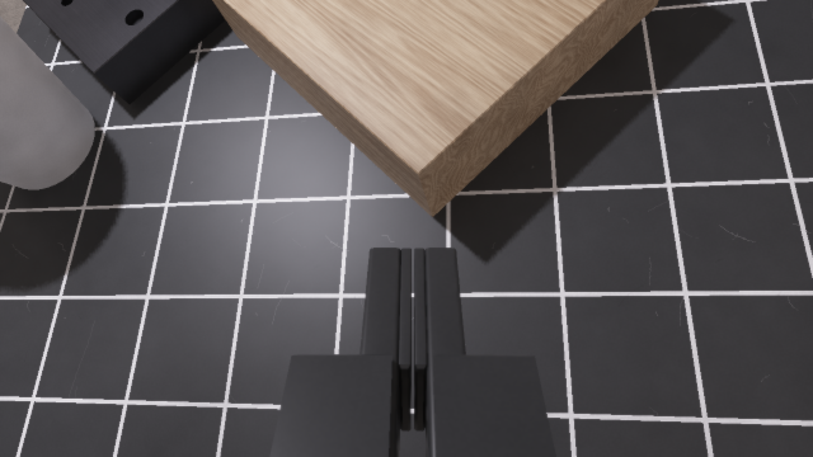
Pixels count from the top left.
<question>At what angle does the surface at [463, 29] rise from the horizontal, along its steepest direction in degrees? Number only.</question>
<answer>0</answer>
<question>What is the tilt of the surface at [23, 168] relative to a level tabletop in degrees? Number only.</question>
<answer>82</answer>
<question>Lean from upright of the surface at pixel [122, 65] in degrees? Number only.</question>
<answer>0</answer>
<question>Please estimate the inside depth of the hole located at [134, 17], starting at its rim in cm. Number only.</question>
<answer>0.5</answer>
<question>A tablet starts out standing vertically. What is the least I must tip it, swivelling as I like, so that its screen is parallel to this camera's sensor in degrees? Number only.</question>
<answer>67</answer>
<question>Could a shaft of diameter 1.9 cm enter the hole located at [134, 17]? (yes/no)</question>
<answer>No.</answer>
